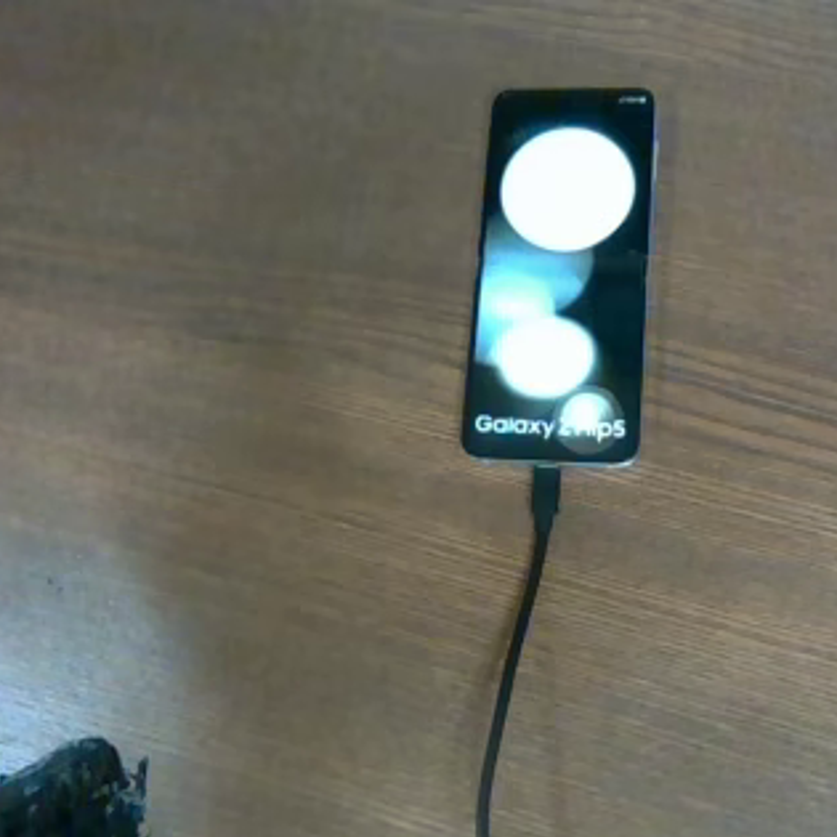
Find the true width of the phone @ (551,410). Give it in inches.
It's about 2.8 inches across.

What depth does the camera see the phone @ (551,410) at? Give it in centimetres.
34.3 centimetres or so.

